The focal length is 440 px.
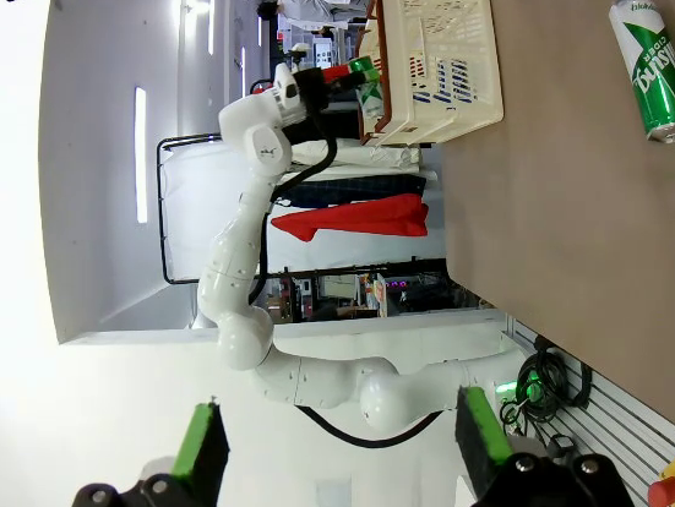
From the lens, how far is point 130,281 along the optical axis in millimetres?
3040

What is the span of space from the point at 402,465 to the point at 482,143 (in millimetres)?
1671

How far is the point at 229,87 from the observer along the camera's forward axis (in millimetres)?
6463

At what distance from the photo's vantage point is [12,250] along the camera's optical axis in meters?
1.87

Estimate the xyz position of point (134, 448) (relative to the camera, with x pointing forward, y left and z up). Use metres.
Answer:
(1.956, 1.059, -0.997)

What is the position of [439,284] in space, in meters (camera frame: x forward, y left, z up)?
(3.524, -0.828, -0.252)

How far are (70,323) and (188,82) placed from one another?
12.304 feet

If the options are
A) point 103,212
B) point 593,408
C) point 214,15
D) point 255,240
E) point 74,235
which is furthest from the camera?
point 214,15

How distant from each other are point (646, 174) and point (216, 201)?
272.2 centimetres

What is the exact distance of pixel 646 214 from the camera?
0.37m

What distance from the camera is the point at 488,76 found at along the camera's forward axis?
68.2 cm

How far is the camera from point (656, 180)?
34.8cm

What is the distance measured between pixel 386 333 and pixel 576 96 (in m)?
1.70

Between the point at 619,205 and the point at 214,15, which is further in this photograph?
the point at 214,15

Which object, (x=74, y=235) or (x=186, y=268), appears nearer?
(x=74, y=235)

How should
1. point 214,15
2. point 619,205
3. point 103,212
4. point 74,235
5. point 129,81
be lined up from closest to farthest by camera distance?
1. point 619,205
2. point 74,235
3. point 103,212
4. point 129,81
5. point 214,15

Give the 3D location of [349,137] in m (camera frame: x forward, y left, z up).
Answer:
(1.980, -0.054, 0.532)

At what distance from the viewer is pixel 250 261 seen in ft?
3.02

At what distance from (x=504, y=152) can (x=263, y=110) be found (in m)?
0.47

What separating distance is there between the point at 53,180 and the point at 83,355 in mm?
947

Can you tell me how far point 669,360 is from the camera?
1.100 ft

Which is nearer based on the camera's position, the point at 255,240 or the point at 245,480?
the point at 255,240

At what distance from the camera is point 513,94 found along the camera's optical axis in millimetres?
645
